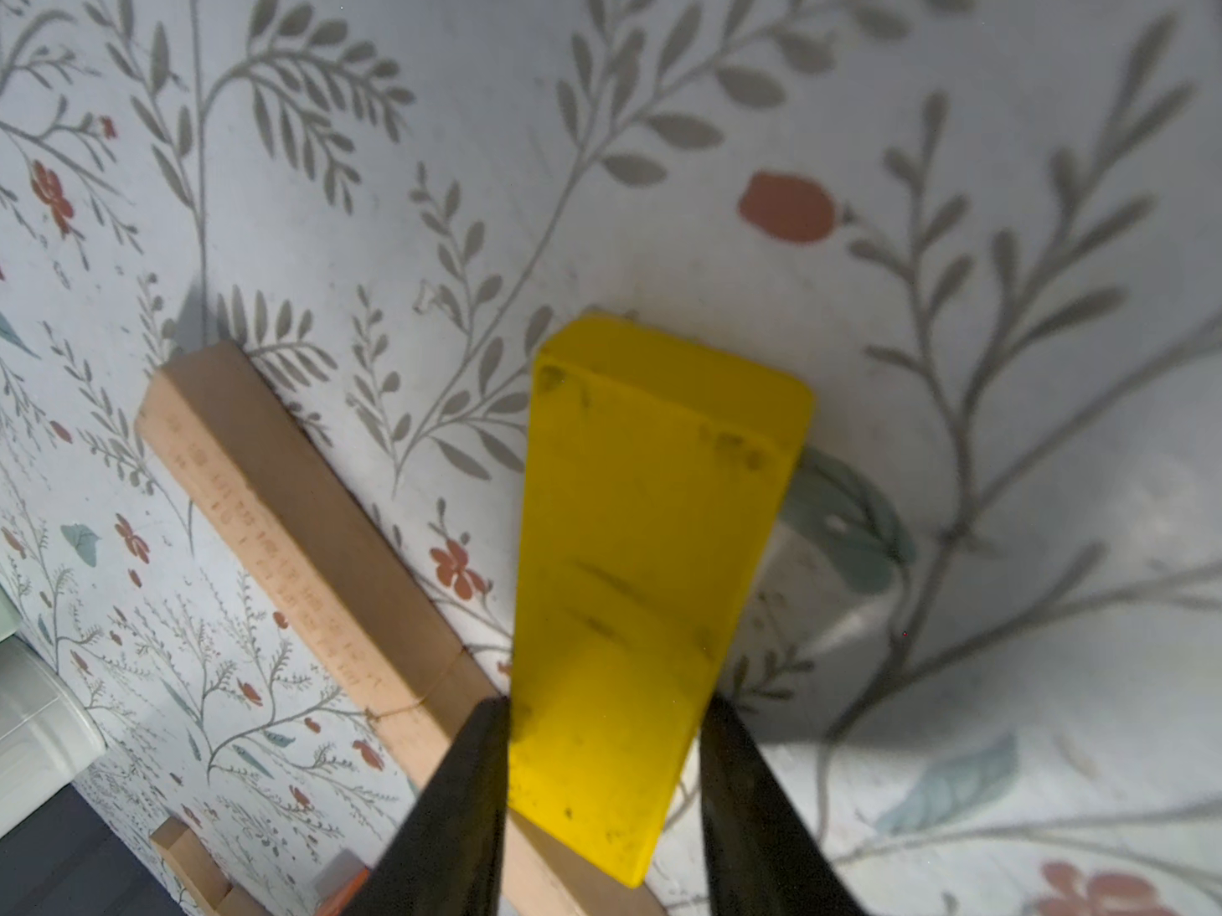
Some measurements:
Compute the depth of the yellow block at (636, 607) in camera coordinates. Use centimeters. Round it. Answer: 7 cm
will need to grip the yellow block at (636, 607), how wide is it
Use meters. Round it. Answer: 0.03 m
